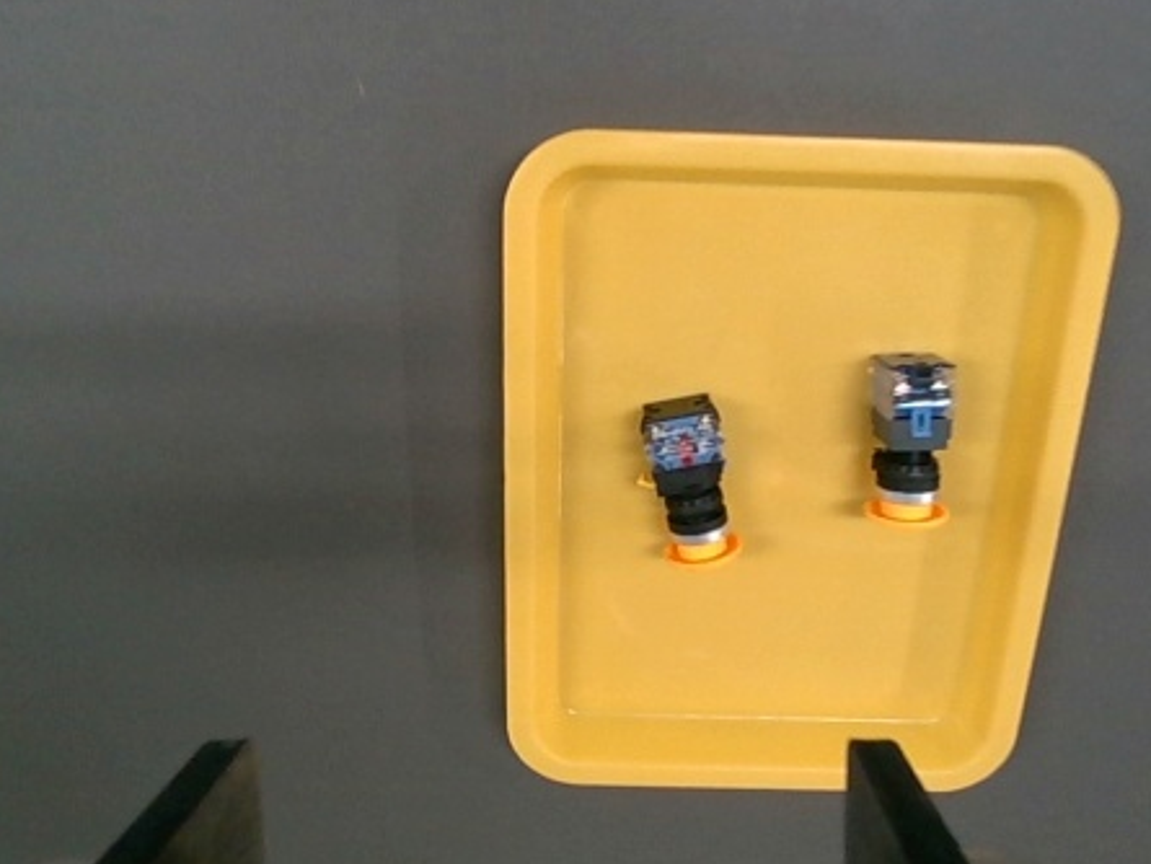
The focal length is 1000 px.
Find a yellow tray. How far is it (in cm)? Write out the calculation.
Pixel: (733, 265)
Endpoints: (506, 454), (1069, 471)
Size in the image = sqrt((1069 - 506)^2 + (471 - 454)^2) = 563 px
Actual size: about 26.5 cm
Distance from the camera = focal length * actual size / size in the image = 1000 * 26.5 / 563 = 47.1 cm
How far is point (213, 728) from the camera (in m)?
0.55
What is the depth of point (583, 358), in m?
0.48
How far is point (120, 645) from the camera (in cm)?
53.4
